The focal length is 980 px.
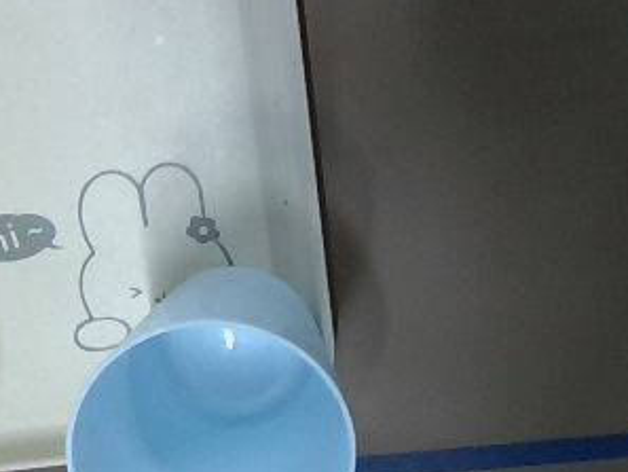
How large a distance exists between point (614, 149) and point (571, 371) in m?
0.082

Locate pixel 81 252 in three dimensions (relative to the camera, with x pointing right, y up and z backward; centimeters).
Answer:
(-7.9, -0.6, -33.7)

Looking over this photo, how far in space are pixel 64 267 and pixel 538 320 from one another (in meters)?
0.166

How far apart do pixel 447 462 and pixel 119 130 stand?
16.7cm

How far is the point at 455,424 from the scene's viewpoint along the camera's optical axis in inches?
14.04

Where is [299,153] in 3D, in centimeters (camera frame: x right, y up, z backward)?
(-0.5, 2.7, -32.7)

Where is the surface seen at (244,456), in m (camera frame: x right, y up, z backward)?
(-0.022, -0.071, -0.321)

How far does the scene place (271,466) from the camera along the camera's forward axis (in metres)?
0.311

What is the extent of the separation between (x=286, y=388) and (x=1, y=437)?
10.4cm

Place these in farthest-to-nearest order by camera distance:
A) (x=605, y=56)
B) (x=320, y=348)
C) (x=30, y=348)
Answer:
(x=30, y=348), (x=605, y=56), (x=320, y=348)

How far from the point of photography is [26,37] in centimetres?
31.7

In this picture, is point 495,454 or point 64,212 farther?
point 495,454

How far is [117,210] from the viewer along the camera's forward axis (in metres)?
0.333

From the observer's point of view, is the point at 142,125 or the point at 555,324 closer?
the point at 142,125

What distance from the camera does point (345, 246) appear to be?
33.9 cm

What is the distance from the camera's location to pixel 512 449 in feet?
1.177

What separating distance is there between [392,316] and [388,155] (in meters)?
0.058

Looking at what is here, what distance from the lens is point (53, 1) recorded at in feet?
1.031

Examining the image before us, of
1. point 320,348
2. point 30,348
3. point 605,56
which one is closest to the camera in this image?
point 320,348

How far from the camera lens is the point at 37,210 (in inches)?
13.09

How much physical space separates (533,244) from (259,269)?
9.6 cm

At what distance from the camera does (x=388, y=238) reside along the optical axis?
0.338 metres

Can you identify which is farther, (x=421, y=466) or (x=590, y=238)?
(x=421, y=466)
